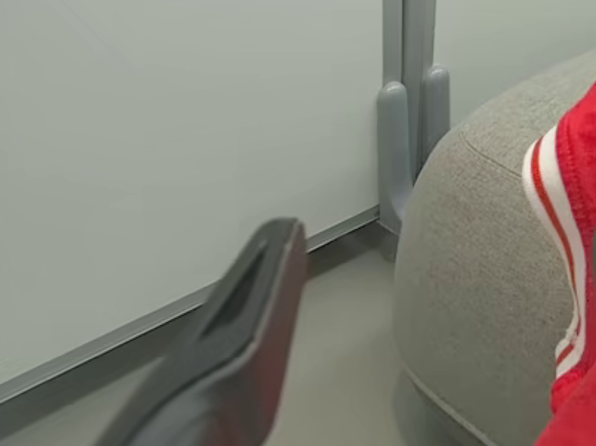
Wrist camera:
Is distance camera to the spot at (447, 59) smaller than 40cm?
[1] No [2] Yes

[1] No

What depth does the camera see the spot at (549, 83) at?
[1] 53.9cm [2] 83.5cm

[1] 53.9cm

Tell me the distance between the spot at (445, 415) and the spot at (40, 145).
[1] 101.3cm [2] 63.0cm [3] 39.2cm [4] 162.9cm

[3] 39.2cm

